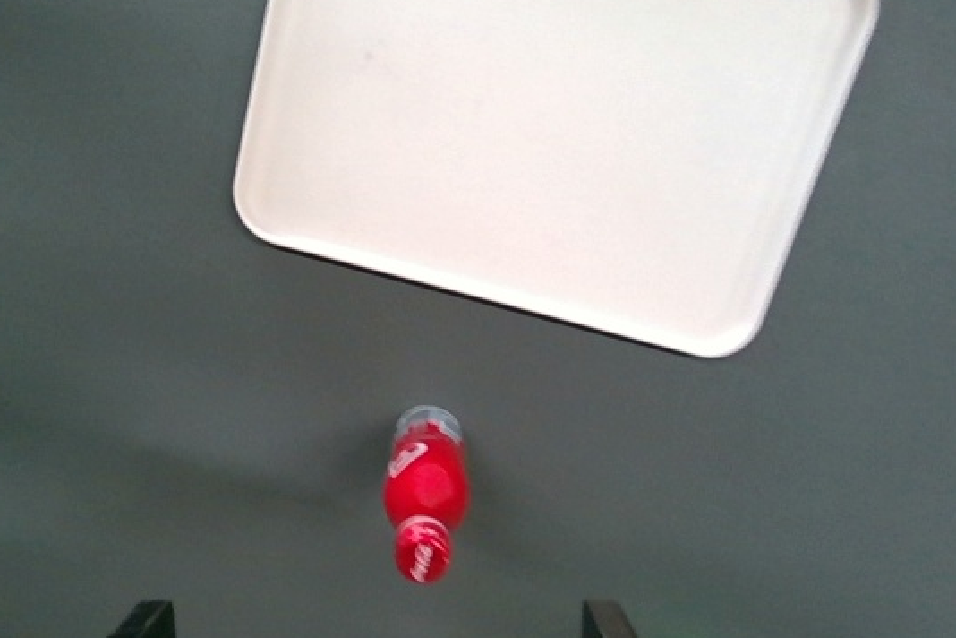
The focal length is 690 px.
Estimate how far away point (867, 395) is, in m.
0.50
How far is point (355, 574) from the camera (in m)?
0.54
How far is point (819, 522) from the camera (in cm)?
52.7
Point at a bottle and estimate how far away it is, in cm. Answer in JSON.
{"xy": [425, 491], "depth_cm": 38.7}
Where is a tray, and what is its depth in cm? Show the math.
Pixel: (552, 133)
Endpoints: (264, 24), (820, 168)
Size in the image = sqrt((820 - 264)**2 + (168 - 24)**2) = 574 px
Actual size ~ 38.8 cm
Distance = focal length * actual size / size in the image = 690 * 38.8 / 574 = 46.6 cm
